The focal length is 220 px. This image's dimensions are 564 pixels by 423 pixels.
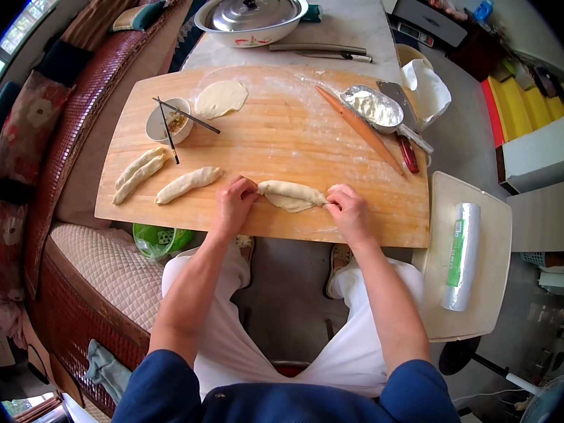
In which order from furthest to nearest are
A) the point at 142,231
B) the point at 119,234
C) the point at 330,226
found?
1. the point at 119,234
2. the point at 142,231
3. the point at 330,226

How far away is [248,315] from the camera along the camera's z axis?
2.701ft

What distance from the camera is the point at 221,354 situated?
33.7 cm

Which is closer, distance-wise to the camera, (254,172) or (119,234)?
(254,172)

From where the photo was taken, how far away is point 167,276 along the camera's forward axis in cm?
39.5

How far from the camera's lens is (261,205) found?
46.6 cm

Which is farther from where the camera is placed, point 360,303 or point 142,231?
point 142,231

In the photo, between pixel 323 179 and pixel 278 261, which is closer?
pixel 323 179

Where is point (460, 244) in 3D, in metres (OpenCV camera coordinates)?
(0.486, 0.083, 0.436)

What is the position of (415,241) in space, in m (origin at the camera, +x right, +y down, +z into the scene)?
(0.328, 0.070, 0.457)

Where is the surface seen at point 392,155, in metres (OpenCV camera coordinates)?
(0.278, -0.143, 0.486)

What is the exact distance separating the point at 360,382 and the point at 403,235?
1.149ft

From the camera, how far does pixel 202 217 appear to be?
479mm

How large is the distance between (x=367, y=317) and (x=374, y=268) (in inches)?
5.08

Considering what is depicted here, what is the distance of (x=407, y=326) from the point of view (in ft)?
0.923

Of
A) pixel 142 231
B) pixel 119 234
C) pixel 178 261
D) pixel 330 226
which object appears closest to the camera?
pixel 178 261

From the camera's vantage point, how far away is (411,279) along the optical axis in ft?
1.190

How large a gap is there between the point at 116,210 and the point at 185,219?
0.777ft

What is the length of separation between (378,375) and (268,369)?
23.6cm

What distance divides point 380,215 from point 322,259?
47.5cm

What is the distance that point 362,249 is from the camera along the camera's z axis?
0.377m

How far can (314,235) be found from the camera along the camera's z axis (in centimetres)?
45.8

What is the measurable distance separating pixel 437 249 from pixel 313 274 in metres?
0.531
